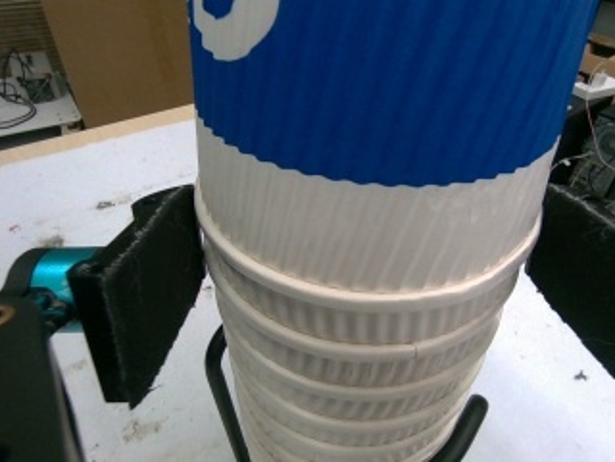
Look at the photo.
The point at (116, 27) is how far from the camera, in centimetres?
164.2cm
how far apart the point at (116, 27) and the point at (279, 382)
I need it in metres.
1.902m
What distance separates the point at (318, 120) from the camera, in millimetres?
50mm
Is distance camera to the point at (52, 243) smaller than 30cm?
no
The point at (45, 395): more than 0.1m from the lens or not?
no
